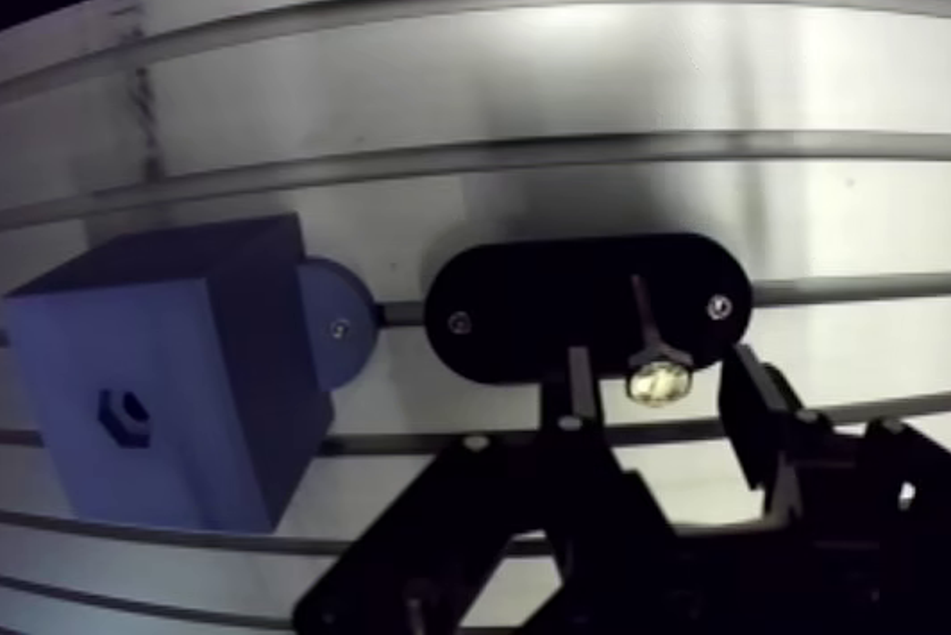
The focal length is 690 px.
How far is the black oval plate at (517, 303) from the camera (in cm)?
21.9
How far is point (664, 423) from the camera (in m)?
0.24
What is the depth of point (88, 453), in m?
0.16
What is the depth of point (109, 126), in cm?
20.1
